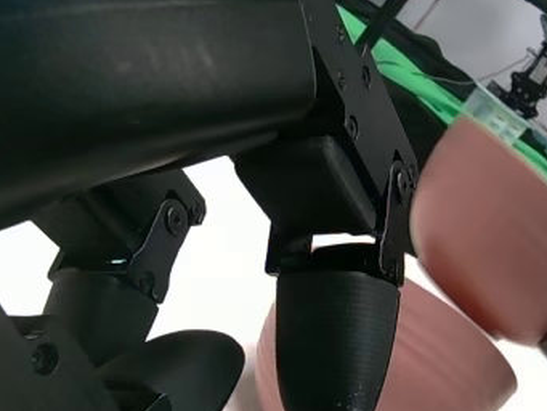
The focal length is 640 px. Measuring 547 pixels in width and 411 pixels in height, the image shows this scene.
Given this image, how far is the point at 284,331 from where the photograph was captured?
135mm

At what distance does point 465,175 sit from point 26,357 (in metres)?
0.20

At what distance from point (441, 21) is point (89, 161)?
7.104 feet

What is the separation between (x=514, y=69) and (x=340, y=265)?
4.785ft

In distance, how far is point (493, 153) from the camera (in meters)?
0.23

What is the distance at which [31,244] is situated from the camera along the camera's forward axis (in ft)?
1.07

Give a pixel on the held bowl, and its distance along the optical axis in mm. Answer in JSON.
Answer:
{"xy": [528, 254], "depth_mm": 233}

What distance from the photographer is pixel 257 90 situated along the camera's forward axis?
0.272ft

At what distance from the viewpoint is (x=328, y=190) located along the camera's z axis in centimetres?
12.3

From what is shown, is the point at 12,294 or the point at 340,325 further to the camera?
the point at 12,294

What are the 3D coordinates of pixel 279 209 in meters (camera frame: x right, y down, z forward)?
(0.002, 0.001, 0.132)

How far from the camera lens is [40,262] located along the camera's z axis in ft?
1.04

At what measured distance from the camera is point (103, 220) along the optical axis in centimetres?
13.2

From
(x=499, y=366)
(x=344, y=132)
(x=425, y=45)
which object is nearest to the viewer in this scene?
(x=344, y=132)

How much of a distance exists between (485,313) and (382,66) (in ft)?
2.70

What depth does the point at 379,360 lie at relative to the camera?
0.13 m

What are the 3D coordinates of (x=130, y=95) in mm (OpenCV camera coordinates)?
(-14, -11, 68)

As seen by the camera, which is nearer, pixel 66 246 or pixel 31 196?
pixel 31 196
